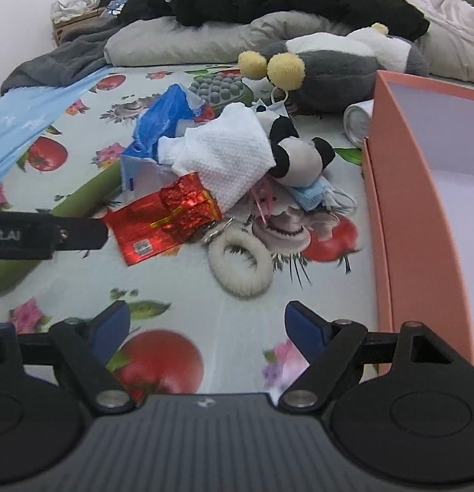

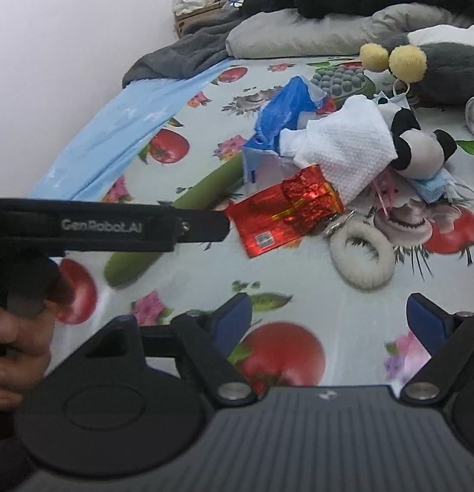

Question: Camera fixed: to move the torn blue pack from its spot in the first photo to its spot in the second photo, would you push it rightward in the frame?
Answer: yes

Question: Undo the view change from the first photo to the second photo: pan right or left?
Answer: right

